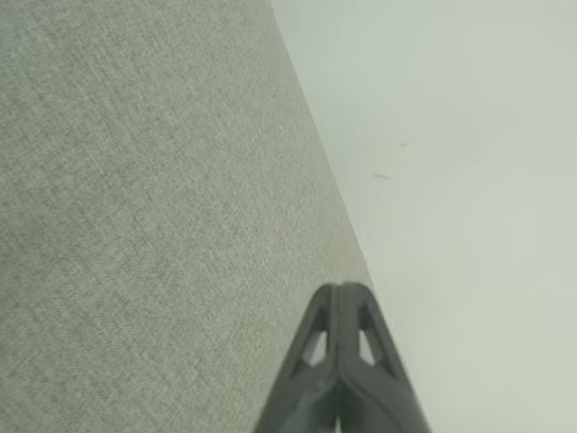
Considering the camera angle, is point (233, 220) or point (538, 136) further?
point (538, 136)

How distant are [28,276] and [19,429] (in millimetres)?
36

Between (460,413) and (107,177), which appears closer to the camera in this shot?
(107,177)

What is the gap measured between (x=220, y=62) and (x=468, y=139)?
1.339 feet

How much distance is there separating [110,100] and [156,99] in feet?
0.075

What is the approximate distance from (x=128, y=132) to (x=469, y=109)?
1.507 ft

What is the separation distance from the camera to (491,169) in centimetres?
58.0

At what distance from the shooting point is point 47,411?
5.07 inches

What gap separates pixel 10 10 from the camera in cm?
14.0

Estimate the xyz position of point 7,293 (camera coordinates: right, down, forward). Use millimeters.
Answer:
(-66, 18, 126)

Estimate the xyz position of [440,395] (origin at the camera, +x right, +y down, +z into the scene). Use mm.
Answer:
(240, 287, 800)

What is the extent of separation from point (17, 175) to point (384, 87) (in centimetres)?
47.9

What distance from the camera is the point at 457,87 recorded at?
1.779 feet

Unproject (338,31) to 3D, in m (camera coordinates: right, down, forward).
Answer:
(0.051, -0.190, 0.543)

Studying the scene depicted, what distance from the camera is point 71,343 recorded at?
0.453 feet

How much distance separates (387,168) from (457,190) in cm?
8.7

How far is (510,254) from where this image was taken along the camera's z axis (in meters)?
0.632

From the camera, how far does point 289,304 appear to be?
0.253 m

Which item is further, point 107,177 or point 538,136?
point 538,136

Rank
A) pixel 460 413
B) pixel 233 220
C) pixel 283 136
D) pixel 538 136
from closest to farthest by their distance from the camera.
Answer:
pixel 233 220, pixel 283 136, pixel 538 136, pixel 460 413

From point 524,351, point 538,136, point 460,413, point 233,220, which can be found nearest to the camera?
point 233,220

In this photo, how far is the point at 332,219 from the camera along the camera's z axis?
1.054ft

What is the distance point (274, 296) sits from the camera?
0.785 feet
